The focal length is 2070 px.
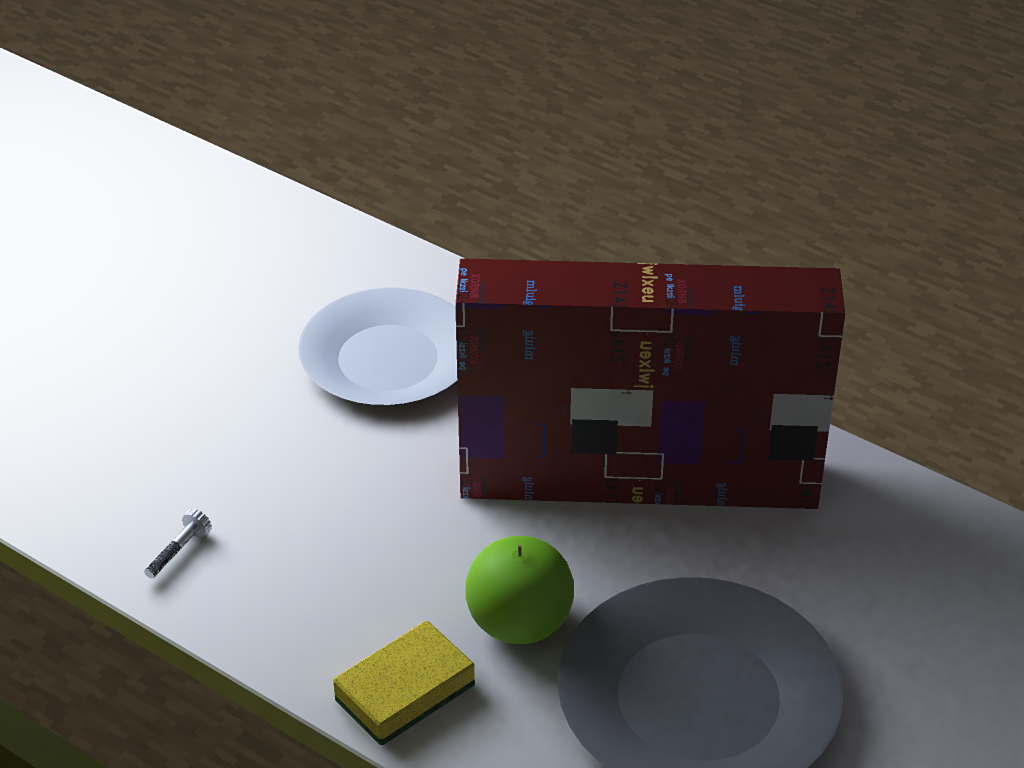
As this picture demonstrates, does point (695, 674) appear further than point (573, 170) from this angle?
No

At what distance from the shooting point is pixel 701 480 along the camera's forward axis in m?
1.659

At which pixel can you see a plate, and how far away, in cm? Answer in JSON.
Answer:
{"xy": [699, 679], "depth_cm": 154.0}

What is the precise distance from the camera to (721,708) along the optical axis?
1.520 m

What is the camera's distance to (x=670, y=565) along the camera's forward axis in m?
1.631

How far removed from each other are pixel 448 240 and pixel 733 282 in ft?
5.460

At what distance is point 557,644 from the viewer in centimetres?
157.1

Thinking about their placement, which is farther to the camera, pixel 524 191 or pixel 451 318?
pixel 524 191

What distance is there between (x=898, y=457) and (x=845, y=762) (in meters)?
0.323

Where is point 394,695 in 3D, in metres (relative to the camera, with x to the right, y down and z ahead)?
(-0.085, 0.226, 1.503)

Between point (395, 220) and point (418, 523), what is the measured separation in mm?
1617

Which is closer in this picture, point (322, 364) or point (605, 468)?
point (605, 468)

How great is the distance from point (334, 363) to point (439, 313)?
0.107m

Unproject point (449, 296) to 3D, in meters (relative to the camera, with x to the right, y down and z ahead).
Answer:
(-0.056, -0.079, 1.874)

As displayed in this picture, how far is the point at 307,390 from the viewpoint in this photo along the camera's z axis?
1782 millimetres

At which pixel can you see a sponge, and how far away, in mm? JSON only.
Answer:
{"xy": [404, 682], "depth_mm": 1512}

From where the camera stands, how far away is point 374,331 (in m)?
1.833

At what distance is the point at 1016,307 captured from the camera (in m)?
3.079

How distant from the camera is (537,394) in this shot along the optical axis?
1603 millimetres
